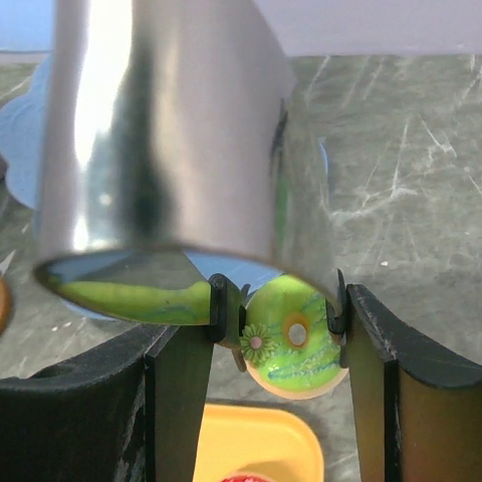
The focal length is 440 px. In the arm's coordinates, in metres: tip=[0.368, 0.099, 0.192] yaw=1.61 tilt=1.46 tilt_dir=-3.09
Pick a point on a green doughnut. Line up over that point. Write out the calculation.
Green doughnut: pixel (299, 369)
Going straight down, the gripper lands at: (283, 293)
Error right in the image ≈ 0.006 m
Error up in the image ≈ -0.025 m
Image right, in the arm's axes = (cos(yaw), sin(yaw)) = (cos(1.61), sin(1.61)) = (-0.039, 0.999)
Image up, in the arm's axes = (-sin(yaw), cos(yaw)) = (-0.999, -0.039)
Move = error right * image right + error up * image up = 0.006 * (-0.039, 0.999) + (-0.025) * (-0.999, -0.039) = (0.025, 0.007) m
New position = tip + move = (0.368, 0.099) + (0.025, 0.007) = (0.393, 0.106) m
Distance to move = sqrt(0.025^2 + 0.007^2) = 0.026 m
Already lined up (within 0.02 m)? 0.026 >= 0.02, so no
